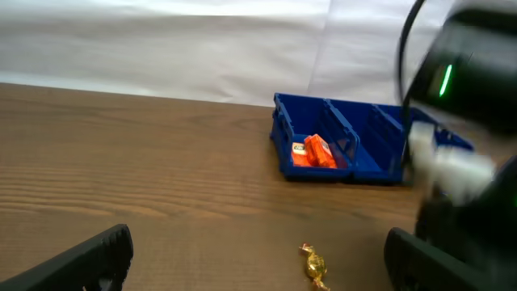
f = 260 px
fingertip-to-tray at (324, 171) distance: 301 millimetres.
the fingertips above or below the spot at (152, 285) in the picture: Above.
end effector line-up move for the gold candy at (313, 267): 55 millimetres right; 157 millimetres down.
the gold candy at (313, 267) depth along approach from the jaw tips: 118 millimetres.
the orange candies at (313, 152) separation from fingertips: 323 millimetres.
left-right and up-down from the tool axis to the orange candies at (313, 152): 75 millimetres right; 115 millimetres down.
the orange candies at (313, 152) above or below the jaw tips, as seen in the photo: Above.
